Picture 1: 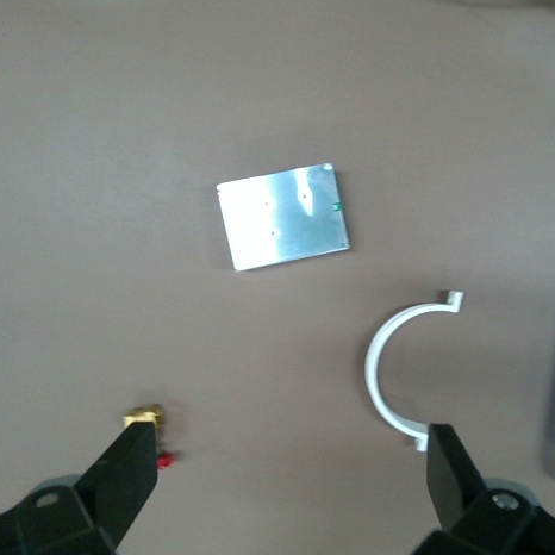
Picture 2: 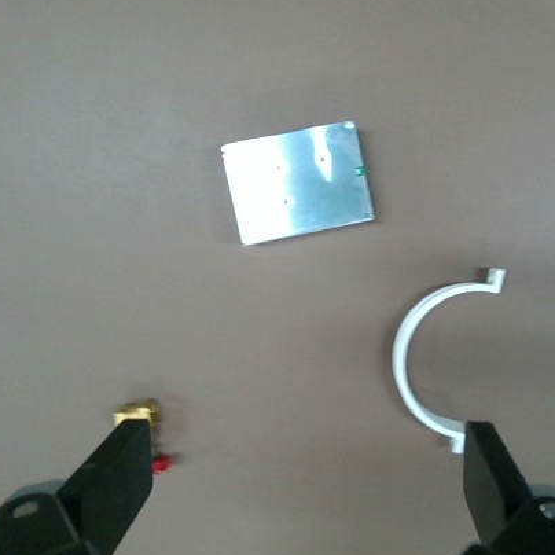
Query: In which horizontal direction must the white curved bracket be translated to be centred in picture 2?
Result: Left.
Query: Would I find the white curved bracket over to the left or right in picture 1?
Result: Right.
